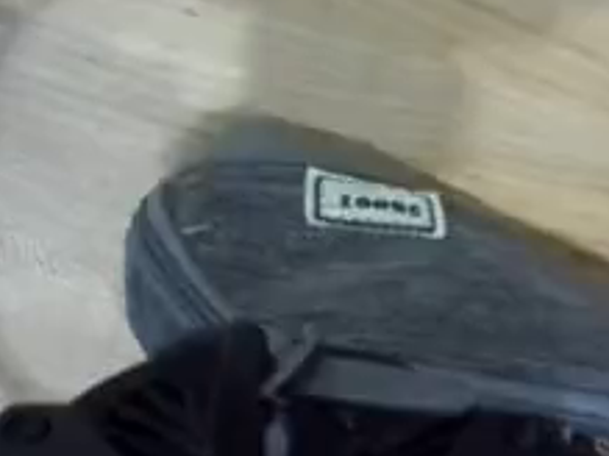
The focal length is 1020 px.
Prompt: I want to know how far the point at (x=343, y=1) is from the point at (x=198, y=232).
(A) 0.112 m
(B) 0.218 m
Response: A

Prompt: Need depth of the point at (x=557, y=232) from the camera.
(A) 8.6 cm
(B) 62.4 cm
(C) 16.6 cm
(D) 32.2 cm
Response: D

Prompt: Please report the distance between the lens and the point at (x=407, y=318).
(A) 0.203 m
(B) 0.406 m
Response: A

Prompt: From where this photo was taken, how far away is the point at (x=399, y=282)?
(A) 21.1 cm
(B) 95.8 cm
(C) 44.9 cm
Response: A

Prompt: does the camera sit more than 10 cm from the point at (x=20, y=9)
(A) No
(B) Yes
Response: B

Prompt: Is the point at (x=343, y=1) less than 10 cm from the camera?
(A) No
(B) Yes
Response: A

